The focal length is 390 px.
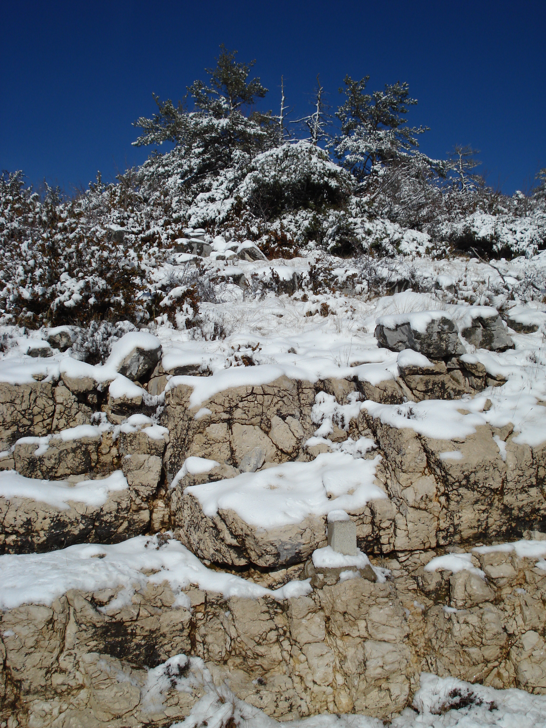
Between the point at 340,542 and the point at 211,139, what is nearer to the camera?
the point at 340,542

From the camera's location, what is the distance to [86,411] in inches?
207

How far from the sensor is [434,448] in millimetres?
4535

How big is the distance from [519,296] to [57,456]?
939 cm

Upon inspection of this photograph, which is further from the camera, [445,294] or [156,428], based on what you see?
[445,294]

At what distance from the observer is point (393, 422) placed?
4.75 meters

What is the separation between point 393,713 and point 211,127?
16813 mm

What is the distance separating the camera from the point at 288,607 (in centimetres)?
397

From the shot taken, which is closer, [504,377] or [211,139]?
[504,377]

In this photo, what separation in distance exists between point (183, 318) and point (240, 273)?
2.75 m

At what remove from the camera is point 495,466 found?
14.7 feet

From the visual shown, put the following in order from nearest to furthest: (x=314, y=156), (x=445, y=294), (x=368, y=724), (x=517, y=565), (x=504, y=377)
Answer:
(x=368, y=724) → (x=517, y=565) → (x=504, y=377) → (x=445, y=294) → (x=314, y=156)

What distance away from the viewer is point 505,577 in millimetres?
4156

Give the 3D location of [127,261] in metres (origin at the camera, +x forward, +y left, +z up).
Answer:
(8.23, 3.06, 2.17)

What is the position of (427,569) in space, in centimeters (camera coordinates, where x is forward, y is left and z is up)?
(426, -169, -225)

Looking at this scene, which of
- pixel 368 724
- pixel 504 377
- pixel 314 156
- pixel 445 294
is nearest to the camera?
pixel 368 724

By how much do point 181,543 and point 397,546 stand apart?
246cm

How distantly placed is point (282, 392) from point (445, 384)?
2385 millimetres

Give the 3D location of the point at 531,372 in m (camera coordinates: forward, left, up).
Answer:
(5.64, -3.75, -0.12)

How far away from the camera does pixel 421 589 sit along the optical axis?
4.21 meters

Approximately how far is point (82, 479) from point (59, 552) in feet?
2.96

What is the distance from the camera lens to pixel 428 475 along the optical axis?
178 inches

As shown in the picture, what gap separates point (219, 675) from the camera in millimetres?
3758
